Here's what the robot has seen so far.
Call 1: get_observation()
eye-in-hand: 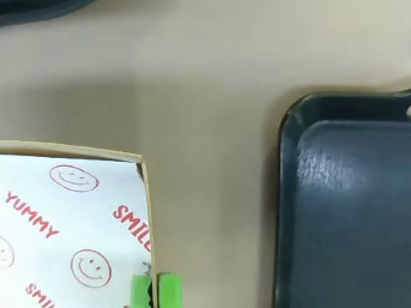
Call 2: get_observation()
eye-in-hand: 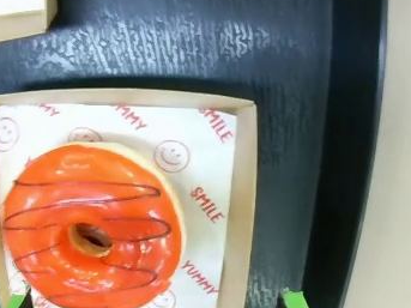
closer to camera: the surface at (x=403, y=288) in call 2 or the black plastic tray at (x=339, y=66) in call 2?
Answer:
the black plastic tray at (x=339, y=66) in call 2
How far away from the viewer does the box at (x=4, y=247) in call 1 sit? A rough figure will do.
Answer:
147 mm
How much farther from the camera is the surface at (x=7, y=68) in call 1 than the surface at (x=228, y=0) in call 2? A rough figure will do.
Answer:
102 mm
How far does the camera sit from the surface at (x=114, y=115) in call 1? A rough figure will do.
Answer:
305 mm
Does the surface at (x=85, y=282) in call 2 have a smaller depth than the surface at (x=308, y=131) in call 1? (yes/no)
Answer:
yes
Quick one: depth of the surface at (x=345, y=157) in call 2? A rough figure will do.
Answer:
204 mm
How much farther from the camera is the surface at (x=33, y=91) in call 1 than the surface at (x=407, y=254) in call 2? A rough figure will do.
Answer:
65 mm
